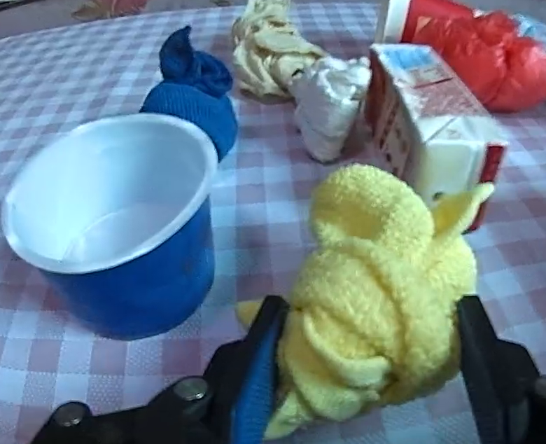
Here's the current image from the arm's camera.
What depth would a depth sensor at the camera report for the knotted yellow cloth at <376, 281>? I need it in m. 0.103 m.
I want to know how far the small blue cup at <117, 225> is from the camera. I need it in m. 0.193 m.
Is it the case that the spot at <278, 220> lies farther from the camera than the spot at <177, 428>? Yep.
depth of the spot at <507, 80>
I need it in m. 0.233 m.
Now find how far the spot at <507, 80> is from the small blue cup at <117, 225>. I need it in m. 0.242 m.
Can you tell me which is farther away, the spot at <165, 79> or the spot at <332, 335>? The spot at <165, 79>.
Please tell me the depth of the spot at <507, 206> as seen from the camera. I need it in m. 0.192 m.
